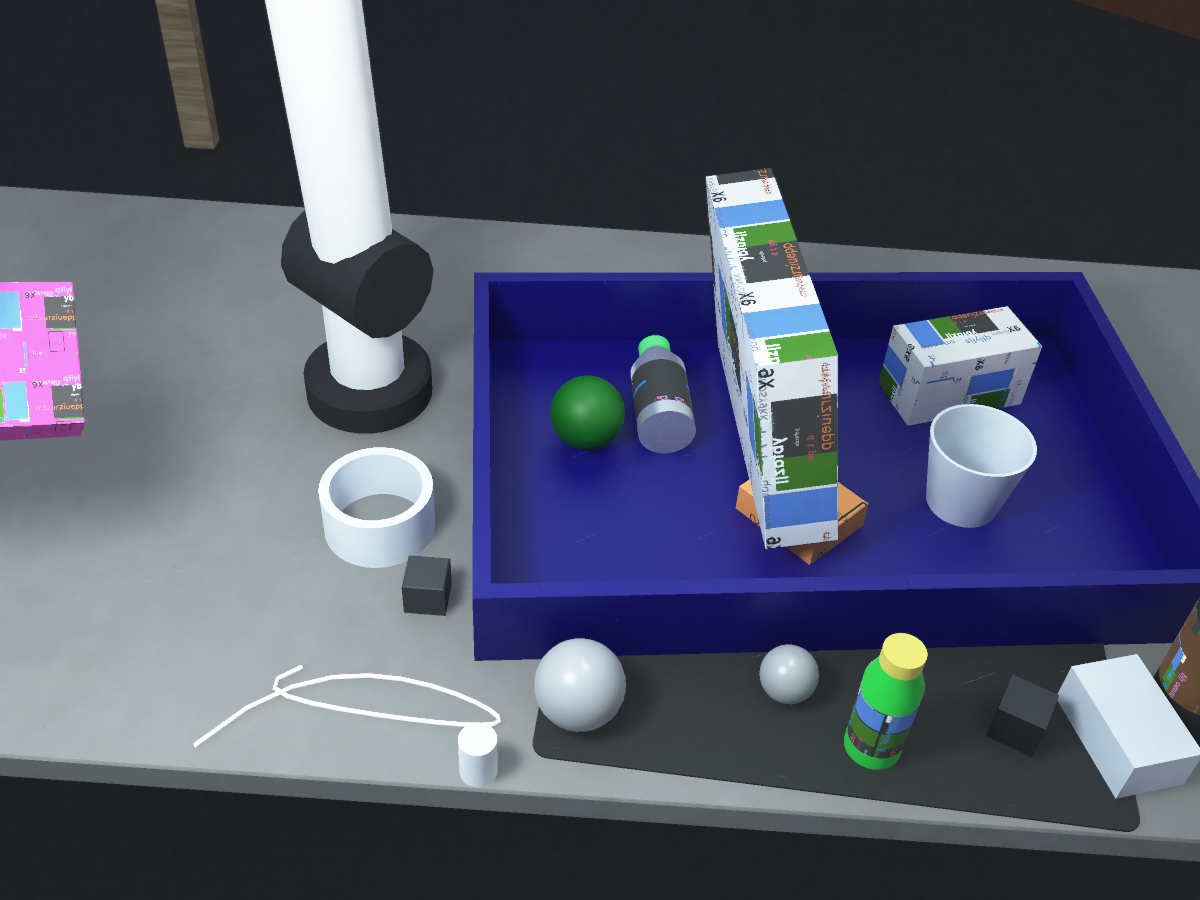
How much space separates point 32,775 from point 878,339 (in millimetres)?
856

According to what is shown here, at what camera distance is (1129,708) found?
93.3cm

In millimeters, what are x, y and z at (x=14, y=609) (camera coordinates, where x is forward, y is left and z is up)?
(1001, 457, -125)

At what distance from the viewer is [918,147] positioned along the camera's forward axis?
2846 mm

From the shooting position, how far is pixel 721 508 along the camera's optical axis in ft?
3.65

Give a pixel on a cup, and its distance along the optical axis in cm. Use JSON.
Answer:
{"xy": [979, 451], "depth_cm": 113.2}

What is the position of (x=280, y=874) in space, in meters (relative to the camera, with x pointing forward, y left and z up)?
(1.541, 0.384, -0.510)

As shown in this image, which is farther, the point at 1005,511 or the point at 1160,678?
the point at 1005,511

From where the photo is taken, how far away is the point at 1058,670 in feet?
3.30

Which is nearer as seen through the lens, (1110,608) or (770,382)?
(770,382)

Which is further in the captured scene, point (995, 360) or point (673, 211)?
point (673, 211)

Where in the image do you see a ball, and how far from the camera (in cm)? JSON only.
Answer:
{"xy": [789, 674], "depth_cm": 94.1}

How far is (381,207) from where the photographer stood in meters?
1.04

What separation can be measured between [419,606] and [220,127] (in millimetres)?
2053

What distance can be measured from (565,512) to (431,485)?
0.12 meters

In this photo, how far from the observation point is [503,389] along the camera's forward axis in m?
1.21

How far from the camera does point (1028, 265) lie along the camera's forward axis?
1.41 meters

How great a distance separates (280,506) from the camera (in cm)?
109.3

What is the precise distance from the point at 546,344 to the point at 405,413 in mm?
175
